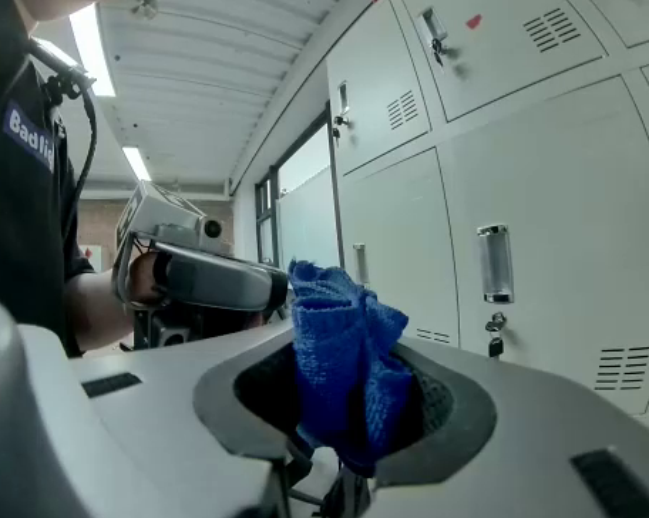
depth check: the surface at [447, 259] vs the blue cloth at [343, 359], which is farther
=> The surface at [447, 259] is more distant.
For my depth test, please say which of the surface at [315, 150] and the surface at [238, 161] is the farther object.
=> I'd go with the surface at [238, 161].
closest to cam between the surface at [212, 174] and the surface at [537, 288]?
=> The surface at [537, 288] sits closer.
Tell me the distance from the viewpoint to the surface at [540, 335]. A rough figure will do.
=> I'd say 20 cm.
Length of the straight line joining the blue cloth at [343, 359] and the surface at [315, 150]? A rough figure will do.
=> approx 247 cm
